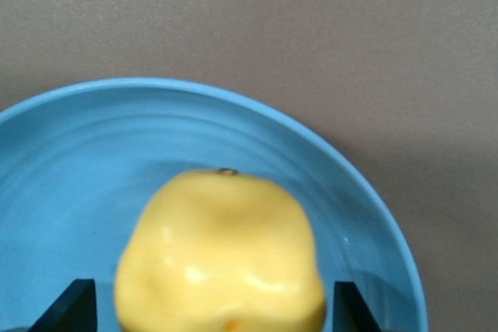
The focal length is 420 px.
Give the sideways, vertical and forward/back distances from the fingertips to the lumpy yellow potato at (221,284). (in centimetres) Approximately 0.3 cm to the right, 1.8 cm up and 3.2 cm back.
